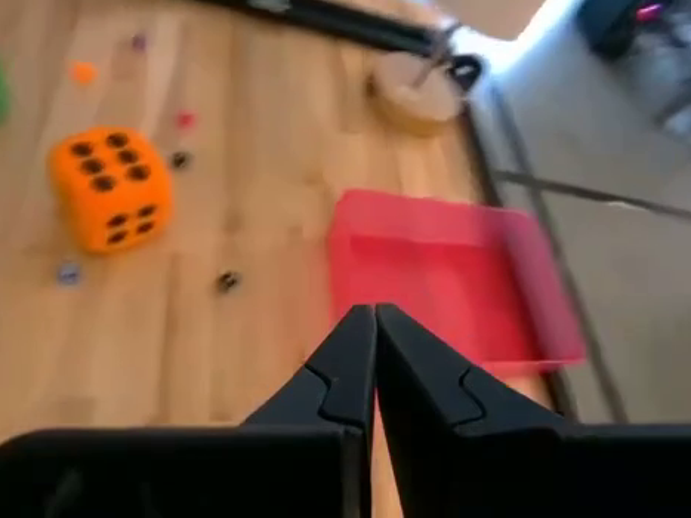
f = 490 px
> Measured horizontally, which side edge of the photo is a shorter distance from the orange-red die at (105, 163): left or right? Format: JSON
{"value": "left"}
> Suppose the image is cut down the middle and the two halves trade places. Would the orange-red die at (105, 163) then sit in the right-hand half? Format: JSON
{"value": "yes"}
